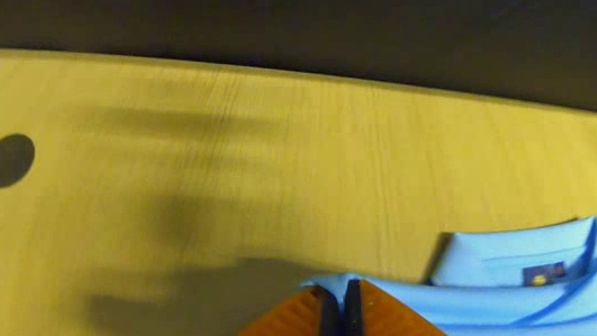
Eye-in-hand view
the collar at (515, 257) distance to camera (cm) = 21.4
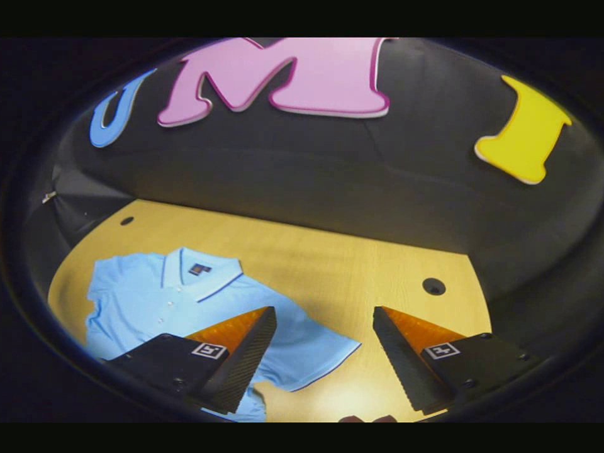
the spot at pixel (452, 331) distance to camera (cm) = 6.7
